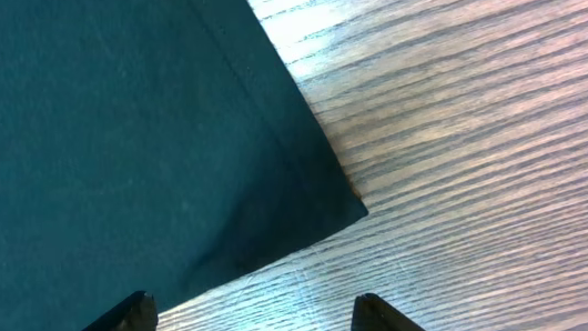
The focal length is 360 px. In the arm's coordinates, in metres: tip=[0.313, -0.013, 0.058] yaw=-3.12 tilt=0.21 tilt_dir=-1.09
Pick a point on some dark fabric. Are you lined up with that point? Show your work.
Dark fabric: pixel (121, 169)
Where the gripper would land: (268, 221)
Gap right in the image ~ -0.067 m
Gap up in the image ~ 0.021 m
Image right, in the arm's axes = (cos(yaw), sin(yaw)) = (cos(-3.12), sin(-3.12)) = (-1.000, -0.022)
Image up, in the arm's axes = (-sin(yaw), cos(yaw)) = (0.022, -1.000)
Move = gap right * image right + gap up * image up = -0.067 * (-1.000, -0.022) + 0.021 * (0.022, -1.000) = (0.067, -0.020) m
New position = tip + move = (0.313, -0.013) + (0.067, -0.020) = (0.380, -0.033) m
Length of the move = sqrt(0.067**2 + (-0.020)**2) = 0.070 m
Lined up (within 0.02 m)? 0.070 >= 0.02, so no
